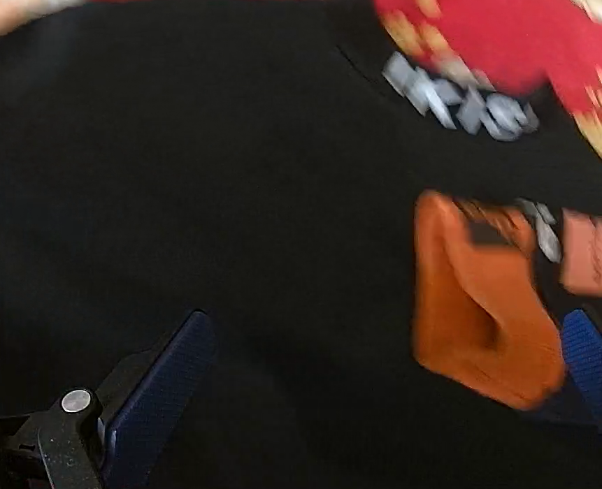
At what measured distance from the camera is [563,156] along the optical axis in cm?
20.5

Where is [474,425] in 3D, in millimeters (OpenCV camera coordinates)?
(62, 71, 145)

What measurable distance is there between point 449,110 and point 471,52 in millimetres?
78

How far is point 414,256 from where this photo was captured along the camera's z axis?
162 mm

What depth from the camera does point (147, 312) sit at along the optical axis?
12.4 centimetres

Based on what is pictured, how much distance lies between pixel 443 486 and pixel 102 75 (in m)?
0.193

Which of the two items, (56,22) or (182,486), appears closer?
(182,486)

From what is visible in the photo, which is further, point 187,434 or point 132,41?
point 132,41

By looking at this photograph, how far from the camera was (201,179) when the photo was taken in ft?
0.463

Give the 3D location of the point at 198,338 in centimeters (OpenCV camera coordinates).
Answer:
(-2.7, 2.4, 10.8)

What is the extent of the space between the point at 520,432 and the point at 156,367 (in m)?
0.141

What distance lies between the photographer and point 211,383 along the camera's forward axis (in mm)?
128

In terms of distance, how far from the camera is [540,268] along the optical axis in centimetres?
17.7

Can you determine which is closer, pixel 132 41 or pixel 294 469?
pixel 294 469

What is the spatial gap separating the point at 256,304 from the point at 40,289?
6.9 centimetres

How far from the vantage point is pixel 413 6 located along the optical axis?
22.5 centimetres

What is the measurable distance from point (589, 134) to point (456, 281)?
18.7 cm

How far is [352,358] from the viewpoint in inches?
5.54

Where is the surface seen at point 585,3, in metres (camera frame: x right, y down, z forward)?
(0.274, -0.237, 0.306)

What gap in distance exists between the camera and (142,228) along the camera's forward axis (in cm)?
13.0

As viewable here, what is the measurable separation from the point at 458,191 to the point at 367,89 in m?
0.060
